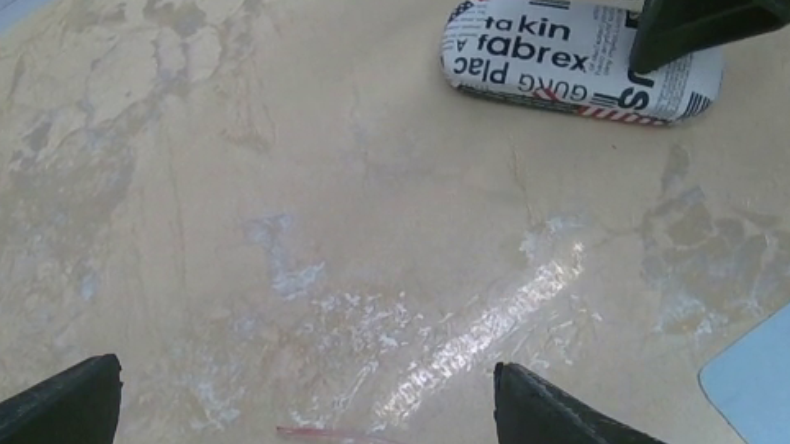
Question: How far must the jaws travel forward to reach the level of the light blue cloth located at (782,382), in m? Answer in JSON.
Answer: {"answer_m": 0.095}

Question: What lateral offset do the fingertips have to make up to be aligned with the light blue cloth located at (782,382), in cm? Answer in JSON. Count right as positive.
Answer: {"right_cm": 24.0}

